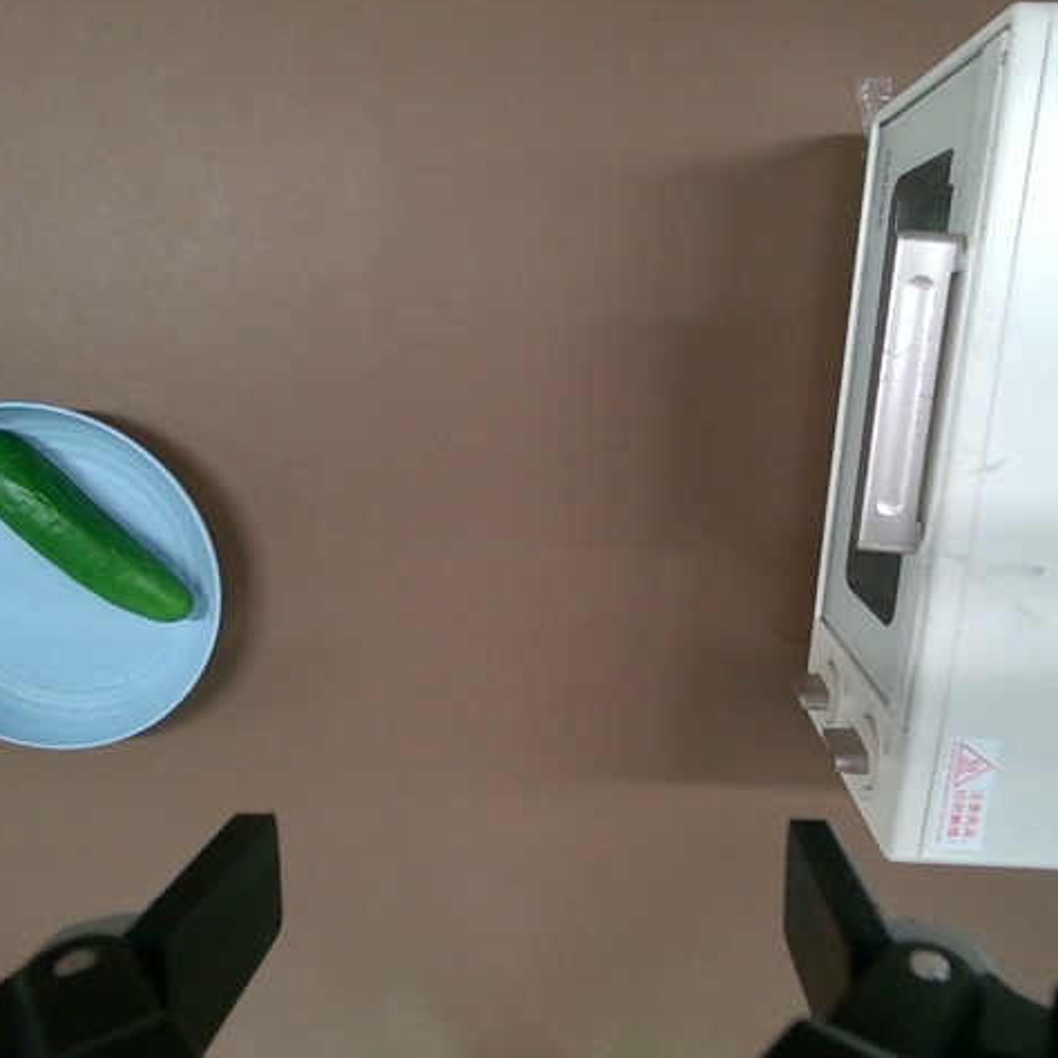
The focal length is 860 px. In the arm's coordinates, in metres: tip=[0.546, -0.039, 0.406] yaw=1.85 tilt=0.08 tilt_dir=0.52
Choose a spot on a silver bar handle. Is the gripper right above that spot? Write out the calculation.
Silver bar handle: pixel (911, 389)
Going straight down, the gripper lands at: (579, 480)
Offset right in the image ≈ 0.141 m
Offset up in the image ≈ 0.064 m
Image right, in the arm's axes = (cos(yaw), sin(yaw)) = (cos(1.85), sin(1.85)) = (-0.276, 0.961)
Image up, in the arm's axes = (-sin(yaw), cos(yaw)) = (-0.961, -0.276)
Move = offset right * image right + offset up * image up = 0.141 * (-0.276, 0.961) + 0.064 * (-0.961, -0.276) = (-0.100, 0.118) m
Goal = tip + move = (0.546, -0.039) + (-0.100, 0.118) = (0.446, 0.079) m
Distance to move = sqrt((-0.100)^2 + 0.118^2) = 0.155 m
Lined up (within 0.02 m)? 0.155 >= 0.02, so no
